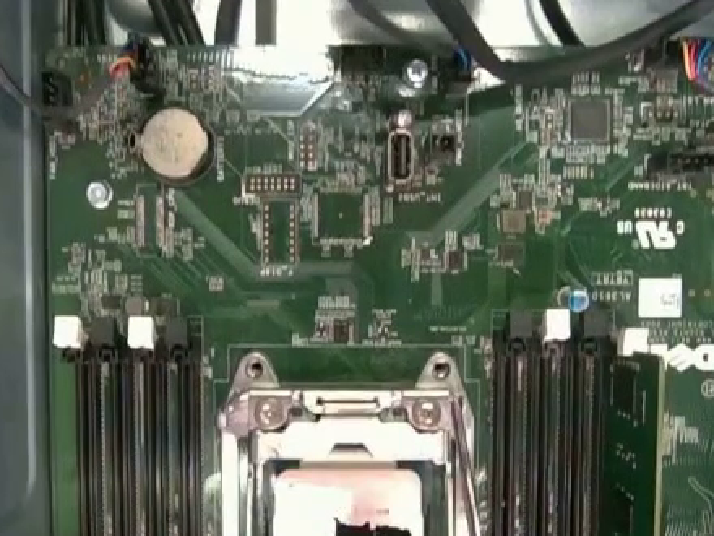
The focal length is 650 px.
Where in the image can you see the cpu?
[339,514]

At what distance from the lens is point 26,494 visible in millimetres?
180

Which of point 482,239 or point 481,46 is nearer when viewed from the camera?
point 481,46

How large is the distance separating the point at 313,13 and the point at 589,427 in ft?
0.51

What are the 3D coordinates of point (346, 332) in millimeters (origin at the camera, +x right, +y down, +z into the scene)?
(-3, 20, 194)

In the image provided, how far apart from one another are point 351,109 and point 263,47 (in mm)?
32

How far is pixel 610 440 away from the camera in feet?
0.61

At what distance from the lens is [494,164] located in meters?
0.20

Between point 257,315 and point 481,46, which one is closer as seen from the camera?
point 481,46

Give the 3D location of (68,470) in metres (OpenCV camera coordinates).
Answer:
(-0.088, 0.062, 0.189)

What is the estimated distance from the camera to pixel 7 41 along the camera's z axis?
0.582ft

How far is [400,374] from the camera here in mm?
195

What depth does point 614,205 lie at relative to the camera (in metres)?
0.20

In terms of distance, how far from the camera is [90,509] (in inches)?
7.44

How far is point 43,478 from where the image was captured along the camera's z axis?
188 mm

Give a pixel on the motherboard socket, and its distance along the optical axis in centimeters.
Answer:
(244,445), 18.9 centimeters

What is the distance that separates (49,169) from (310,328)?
93 millimetres

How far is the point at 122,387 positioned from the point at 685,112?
189mm

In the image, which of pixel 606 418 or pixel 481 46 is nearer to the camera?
pixel 481 46
